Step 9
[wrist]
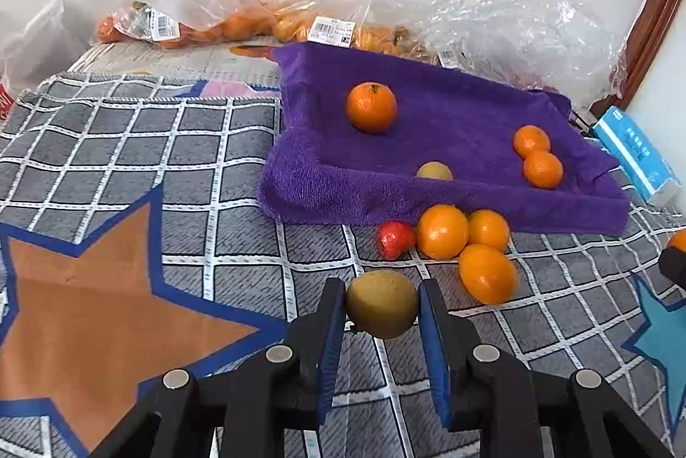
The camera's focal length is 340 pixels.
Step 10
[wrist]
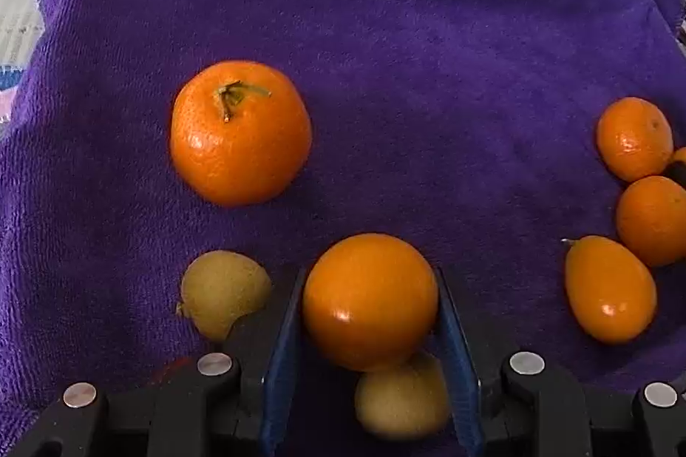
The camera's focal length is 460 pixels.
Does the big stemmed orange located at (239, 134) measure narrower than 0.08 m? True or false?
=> True
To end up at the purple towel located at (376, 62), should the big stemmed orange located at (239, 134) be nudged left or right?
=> Right
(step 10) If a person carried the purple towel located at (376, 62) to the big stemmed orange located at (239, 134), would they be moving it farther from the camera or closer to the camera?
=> Closer
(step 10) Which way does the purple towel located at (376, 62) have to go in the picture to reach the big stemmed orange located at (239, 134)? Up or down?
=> Down
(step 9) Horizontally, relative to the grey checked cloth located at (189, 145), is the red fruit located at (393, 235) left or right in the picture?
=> Right
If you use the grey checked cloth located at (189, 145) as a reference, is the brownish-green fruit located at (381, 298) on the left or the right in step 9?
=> Right
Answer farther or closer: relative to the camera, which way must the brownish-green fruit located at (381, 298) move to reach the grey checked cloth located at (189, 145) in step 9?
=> Farther
